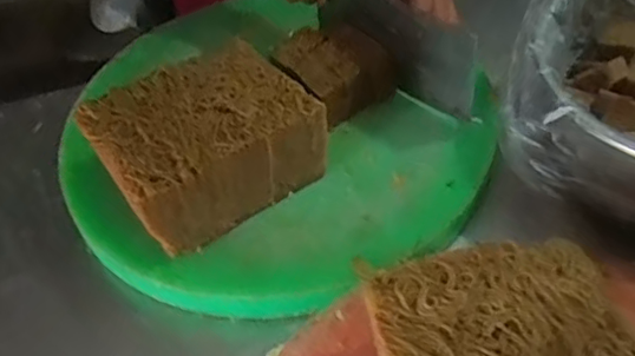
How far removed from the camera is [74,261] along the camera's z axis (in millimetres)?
581

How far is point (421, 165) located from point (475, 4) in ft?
1.032

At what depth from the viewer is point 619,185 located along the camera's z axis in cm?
49.3

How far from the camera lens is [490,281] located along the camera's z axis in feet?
1.374

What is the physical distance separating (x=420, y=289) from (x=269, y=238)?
168 millimetres

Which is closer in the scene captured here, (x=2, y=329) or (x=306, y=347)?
(x=306, y=347)

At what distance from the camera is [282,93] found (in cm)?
55.4

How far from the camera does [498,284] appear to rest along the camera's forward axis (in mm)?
417

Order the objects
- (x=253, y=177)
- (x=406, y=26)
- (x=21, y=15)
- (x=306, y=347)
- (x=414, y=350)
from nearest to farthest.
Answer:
(x=414, y=350) < (x=306, y=347) < (x=253, y=177) < (x=406, y=26) < (x=21, y=15)

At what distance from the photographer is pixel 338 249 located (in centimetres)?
54.2

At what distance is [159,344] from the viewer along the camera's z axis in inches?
20.84

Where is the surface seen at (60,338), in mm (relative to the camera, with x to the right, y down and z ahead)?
(-204, 128, 537)

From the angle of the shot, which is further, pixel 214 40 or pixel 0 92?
pixel 0 92

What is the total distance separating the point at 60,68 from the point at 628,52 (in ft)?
4.911

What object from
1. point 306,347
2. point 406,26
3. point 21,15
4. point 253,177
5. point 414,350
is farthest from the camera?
point 21,15

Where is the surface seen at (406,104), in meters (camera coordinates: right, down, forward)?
(0.083, -0.069, 0.633)

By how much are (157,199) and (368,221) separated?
171mm

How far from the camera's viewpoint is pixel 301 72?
24.75 inches

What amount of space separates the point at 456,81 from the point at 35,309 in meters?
0.396

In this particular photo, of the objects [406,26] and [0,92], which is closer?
[406,26]

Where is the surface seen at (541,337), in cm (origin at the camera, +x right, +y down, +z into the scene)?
(13.1, 9.3, 39.5)

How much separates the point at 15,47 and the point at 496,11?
53.02 inches

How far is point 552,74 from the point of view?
0.518m
